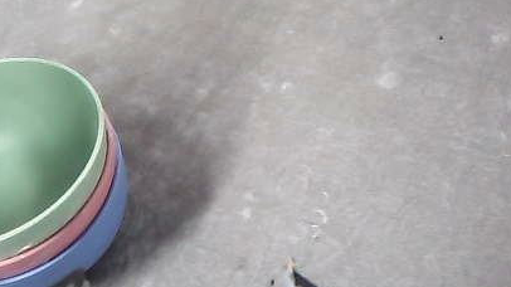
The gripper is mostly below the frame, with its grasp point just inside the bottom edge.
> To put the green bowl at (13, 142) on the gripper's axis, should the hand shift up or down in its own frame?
Down.
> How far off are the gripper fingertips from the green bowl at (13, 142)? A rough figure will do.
319 mm.
